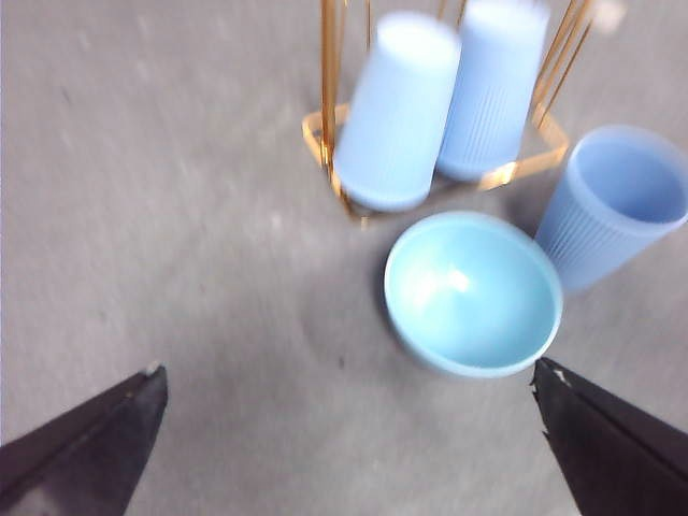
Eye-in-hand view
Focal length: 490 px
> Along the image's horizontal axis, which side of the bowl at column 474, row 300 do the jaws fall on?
Left.
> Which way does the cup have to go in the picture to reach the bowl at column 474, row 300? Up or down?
Down.
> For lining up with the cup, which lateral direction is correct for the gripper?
Right.
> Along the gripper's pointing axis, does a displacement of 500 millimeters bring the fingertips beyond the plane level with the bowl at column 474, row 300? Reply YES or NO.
YES.
